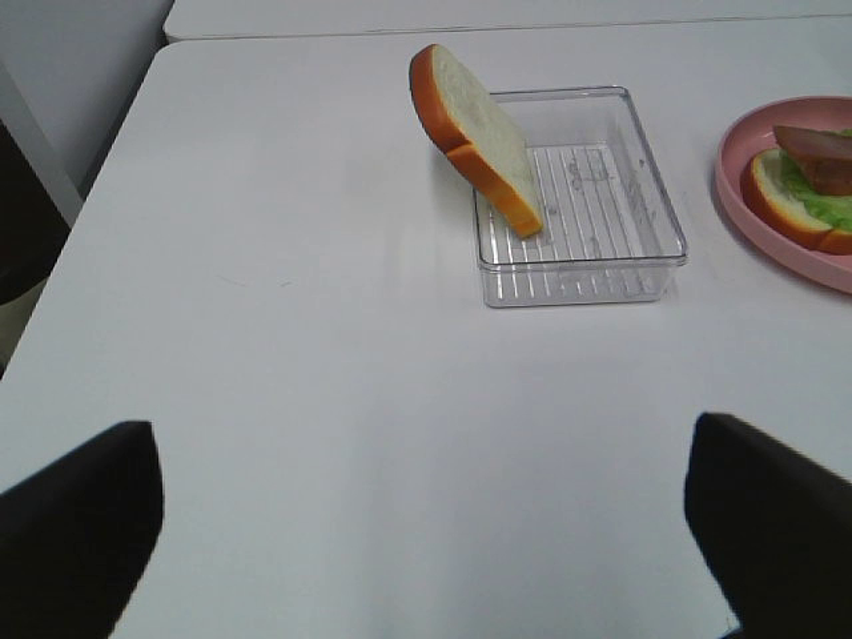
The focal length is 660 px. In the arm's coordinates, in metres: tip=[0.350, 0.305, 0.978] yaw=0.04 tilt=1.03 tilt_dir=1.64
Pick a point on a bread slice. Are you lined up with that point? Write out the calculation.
Bread slice: at (483, 143)
Going straight down, the gripper lands: below the image
Error right in the image ≈ 0.038 m
Error up in the image ≈ 0.307 m
Image right, in the arm's axes = (cos(yaw), sin(yaw)) = (cos(0.04), sin(0.04)) = (0.999, 0.040)
Image up, in the arm's axes = (-sin(yaw), cos(yaw)) = (-0.040, 0.999)
Move = error right × image right + error up × image up = 0.038 × (0.999, 0.040) + 0.307 × (-0.040, 0.999) = (0.026, 0.308) m
New position = tip + move = (0.350, 0.305) + (0.026, 0.308) = (0.376, 0.613) m
Distance to move = √(0.026² + 0.308²) = 0.309 m
Lined up (within 0.02 m)? 0.309 ≥ 0.02, so no
